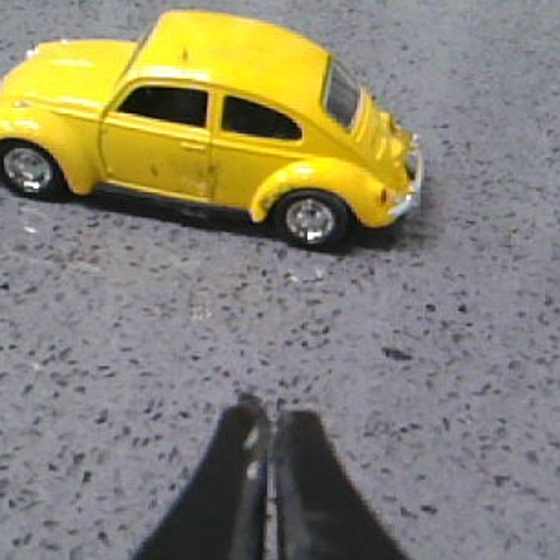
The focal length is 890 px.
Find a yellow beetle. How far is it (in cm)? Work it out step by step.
Pixel: (226, 108)
Endpoints: (1, 82), (419, 157)
Apparent size = √((419 − 1)² + (157 − 82)²) = 425 px
Physical size ≈ 10.4 cm
Depth = focal length × physical size / apparent size = 890 × 10.4 / 425 = 21.8 cm
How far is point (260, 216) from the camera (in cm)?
21.1
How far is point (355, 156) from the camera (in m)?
0.205
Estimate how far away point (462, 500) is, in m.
0.162
